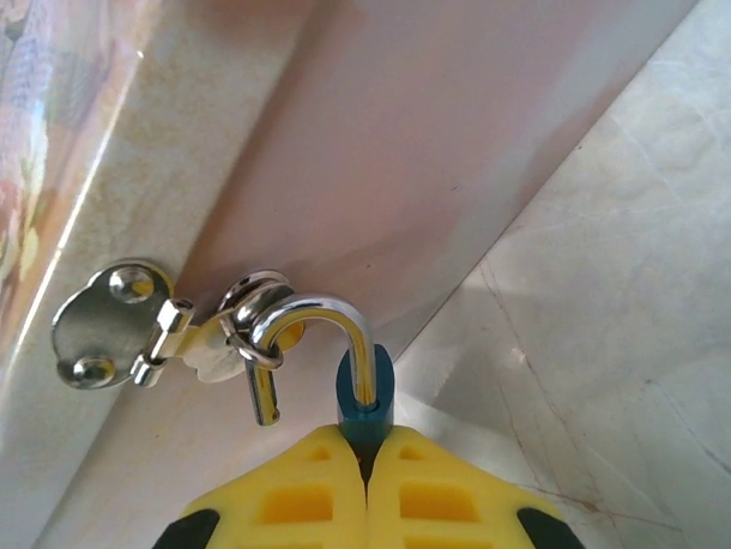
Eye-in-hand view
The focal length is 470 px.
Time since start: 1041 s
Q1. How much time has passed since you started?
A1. 1041 seconds

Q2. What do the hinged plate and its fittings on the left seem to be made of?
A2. Shiny silver metal

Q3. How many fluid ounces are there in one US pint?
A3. 16 fluid ounces

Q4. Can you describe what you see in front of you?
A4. My yellow gripper fingers are holding a dark blue-green padlock whose shiny shackle is open and hooked through a silver metal fastening. The fastening is fixed across a pale surface and a raised cream-coloured edge. A light, marble-patterned surface fills the right side of the view.

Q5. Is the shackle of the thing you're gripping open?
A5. Yes, one end of the shackle is free.

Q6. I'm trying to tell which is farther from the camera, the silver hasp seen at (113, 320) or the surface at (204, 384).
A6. The surface at (204, 384).

